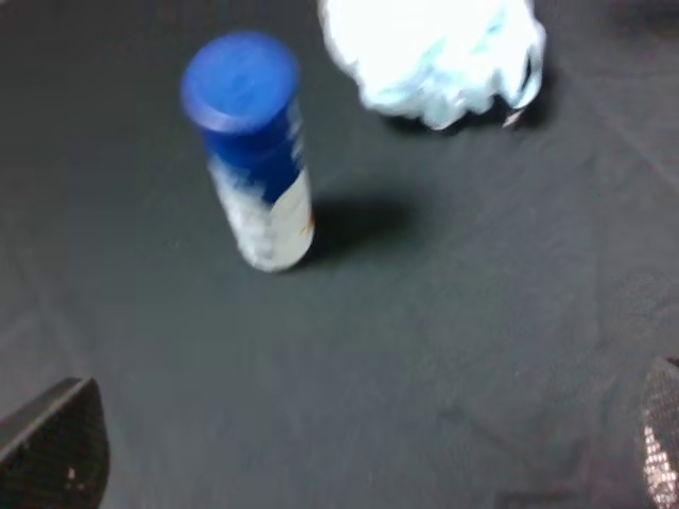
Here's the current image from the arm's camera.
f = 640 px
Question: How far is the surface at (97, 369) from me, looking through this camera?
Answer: 0.418 metres

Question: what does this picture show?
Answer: a blue and white cylindrical container stands on a dark surface near a crumpled, fluffy white and pale blue item, with dark gripper tips at the lower corners.

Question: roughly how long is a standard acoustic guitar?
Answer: about 1 metre

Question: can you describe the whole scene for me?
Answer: the view looks down at a dark, slightly wrinkled surface with a blue-topped white cylinder standing on it. a bunched-up white and light blue item sits near the top edge, and the gripper's fingers poke in at the bottom left and bottom right. the image is a bit blurry and most of the surface is empty.

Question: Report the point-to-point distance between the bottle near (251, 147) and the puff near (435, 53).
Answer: 0.172 metres

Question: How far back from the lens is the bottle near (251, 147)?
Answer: 0.296 metres

